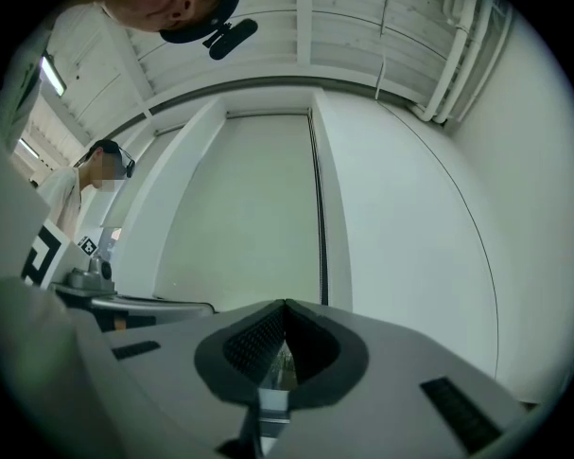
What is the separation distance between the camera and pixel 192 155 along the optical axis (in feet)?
2.298

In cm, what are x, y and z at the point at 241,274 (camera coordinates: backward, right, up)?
(-50.6, -16.9, -16.9)

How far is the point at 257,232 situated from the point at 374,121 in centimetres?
95.6

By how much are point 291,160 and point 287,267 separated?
0.583 metres

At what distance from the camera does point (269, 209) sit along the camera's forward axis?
624 millimetres

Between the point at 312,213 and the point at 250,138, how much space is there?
2.304 ft

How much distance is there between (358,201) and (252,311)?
0.430 metres

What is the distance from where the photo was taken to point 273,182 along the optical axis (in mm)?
691

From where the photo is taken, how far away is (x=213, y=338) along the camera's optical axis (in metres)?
0.049

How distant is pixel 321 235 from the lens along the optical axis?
0.581 meters

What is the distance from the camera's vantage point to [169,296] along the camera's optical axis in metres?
0.456

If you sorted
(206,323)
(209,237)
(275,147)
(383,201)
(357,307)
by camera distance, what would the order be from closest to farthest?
1. (206,323)
2. (357,307)
3. (383,201)
4. (209,237)
5. (275,147)

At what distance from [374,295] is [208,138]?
1222 mm

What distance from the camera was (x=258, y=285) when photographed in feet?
1.615

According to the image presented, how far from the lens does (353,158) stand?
49.7 centimetres

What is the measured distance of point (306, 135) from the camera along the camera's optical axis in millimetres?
876

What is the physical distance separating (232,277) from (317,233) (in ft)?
1.238

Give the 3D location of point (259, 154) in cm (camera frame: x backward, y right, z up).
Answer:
(-78.5, -16.1, 44.3)

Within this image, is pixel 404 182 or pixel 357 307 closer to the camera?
pixel 357 307

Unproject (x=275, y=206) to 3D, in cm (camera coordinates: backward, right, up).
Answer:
(-63.1, -5.0, 10.2)

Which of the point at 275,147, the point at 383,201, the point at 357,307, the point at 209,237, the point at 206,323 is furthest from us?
the point at 275,147

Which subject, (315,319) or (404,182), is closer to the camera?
(315,319)

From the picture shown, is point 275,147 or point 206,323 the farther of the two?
point 275,147
